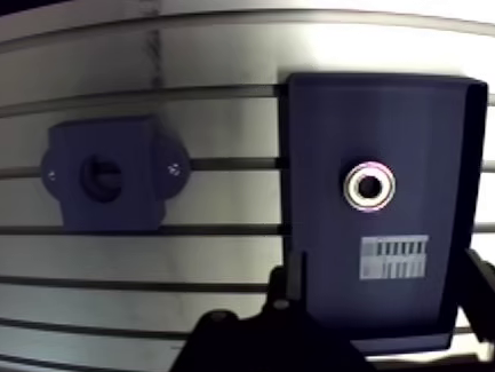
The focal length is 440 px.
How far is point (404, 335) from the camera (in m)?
0.333
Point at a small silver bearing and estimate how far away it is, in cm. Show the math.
Location: (368, 182)
Opposite edges: (343, 186), (394, 186)
Size in pixels = 394 - 343 = 51 px
Real size ~ 3.5 cm
Depth = focal length * real size / size in pixels = 440 * 3.5 / 51 = 30.2 cm
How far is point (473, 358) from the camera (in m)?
0.379
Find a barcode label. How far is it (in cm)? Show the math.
Location: (392, 254)
Opposite edges: (360, 256), (425, 256)
Size in pixels = 425 - 360 = 65 px
Real size ~ 5.0 cm
Depth = focal length * real size / size in pixels = 440 * 5.0 / 65 = 33.8 cm
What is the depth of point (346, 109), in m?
0.279
